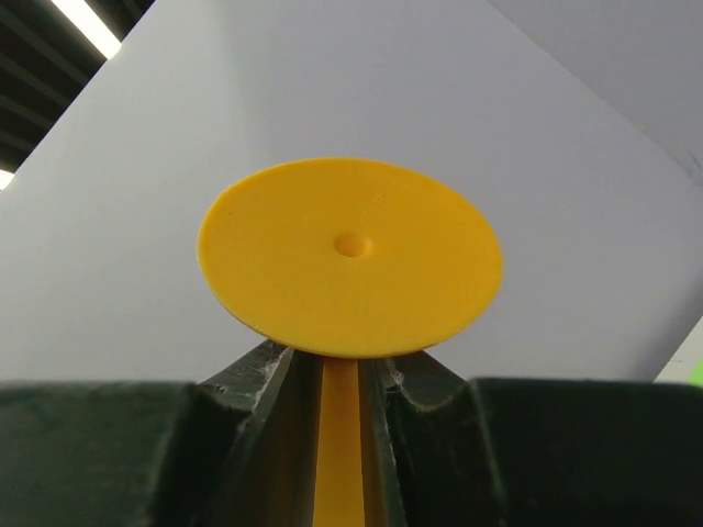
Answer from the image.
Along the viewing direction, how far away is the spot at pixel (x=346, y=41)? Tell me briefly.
Roughly 0.62 meters.
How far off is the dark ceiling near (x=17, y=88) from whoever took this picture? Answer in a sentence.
It's roughly 0.91 meters from the lens.
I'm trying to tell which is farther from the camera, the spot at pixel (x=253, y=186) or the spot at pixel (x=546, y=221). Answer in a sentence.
My answer is the spot at pixel (x=546, y=221).
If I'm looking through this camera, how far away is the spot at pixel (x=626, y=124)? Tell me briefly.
Roughly 0.66 meters from the viewpoint.
